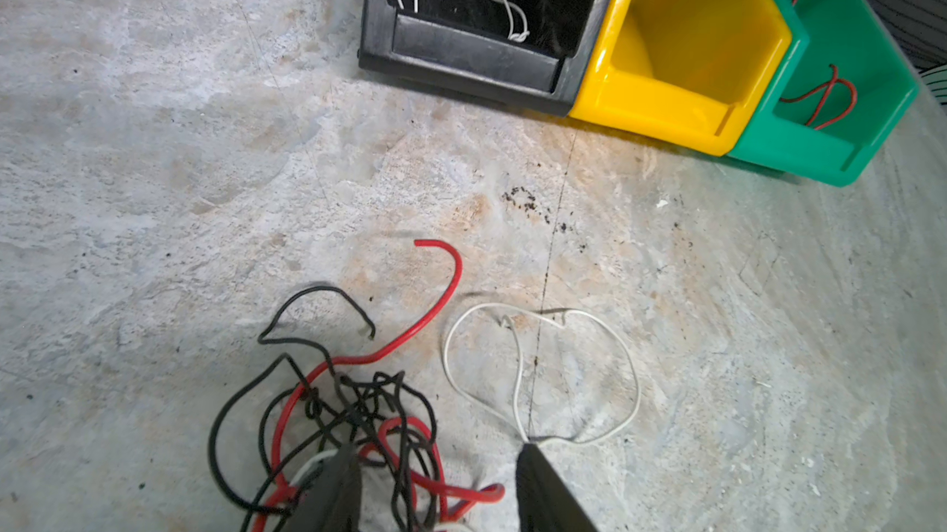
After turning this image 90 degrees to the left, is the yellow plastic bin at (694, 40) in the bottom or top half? Top
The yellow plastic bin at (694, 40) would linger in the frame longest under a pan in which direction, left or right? Right
